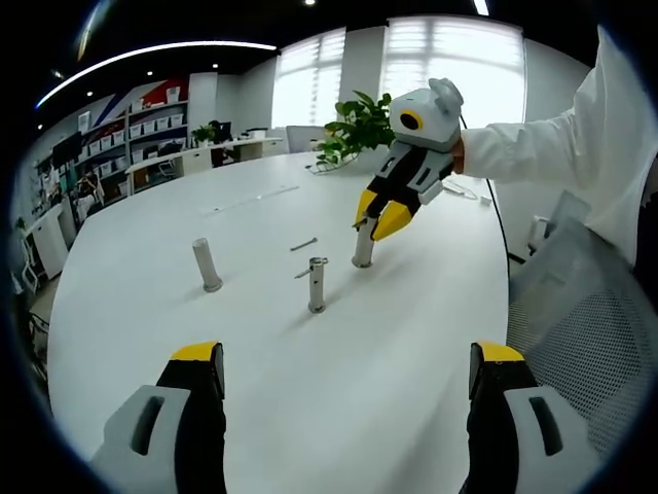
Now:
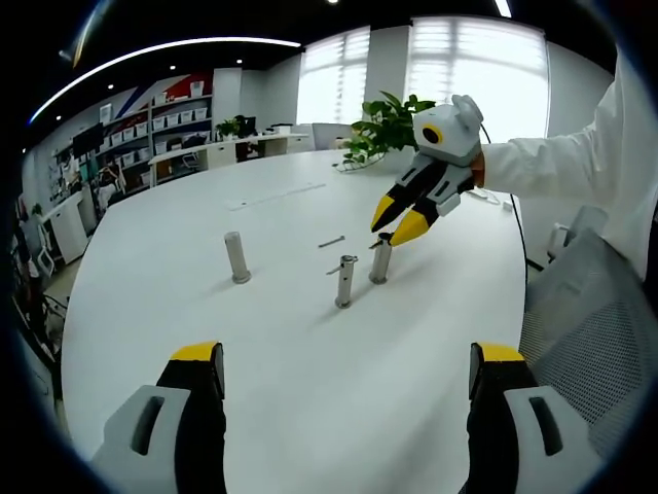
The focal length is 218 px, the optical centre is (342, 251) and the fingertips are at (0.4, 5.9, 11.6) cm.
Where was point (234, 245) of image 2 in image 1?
[203, 252]
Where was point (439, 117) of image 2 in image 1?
[418, 102]
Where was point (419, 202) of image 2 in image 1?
[401, 192]
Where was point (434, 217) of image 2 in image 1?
[416, 207]
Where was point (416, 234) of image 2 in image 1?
[399, 226]
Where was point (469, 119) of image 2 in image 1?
[449, 102]
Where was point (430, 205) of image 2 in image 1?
[411, 194]
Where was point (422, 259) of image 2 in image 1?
[401, 257]
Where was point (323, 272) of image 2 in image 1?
[292, 276]
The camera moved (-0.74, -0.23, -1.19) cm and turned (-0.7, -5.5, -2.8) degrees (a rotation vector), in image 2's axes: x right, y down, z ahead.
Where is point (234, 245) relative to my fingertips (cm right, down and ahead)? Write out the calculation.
Match in image 1: (203, 252)
Lens distortion: too large to triangulate
Estimated depth ≈ 23.3 cm
Right of the camera ≈ -12.7 cm
Down from the camera ≈ -0.7 cm
From the fingertips = (right, down, depth) − fingertips = (-12.7, -0.7, 23.3) − (0.4, 5.9, 11.6) = (-13.1, -6.6, 11.7) cm
Between the fingers? no
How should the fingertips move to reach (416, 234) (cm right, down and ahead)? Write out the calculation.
Match in image 1: (399, 226)
Lens distortion: small
Without the rotation = (399, 226) rotated by (0.7, 5.5, 2.8) degrees = (423, 226)
Shift in y = 226 − 234 = -8 px, too small to triangulate
Estimated depth ≈ 23.8 cm
Right of the camera ≈ 8.4 cm
Down from the camera ≈ -2.0 cm
From the fingertips = (right, down, depth) − fingertips = (8.4, -2.0, 23.8) − (0.4, 5.9, 11.6) = (8.0, -7.9, 12.2) cm
Between the fingers? no
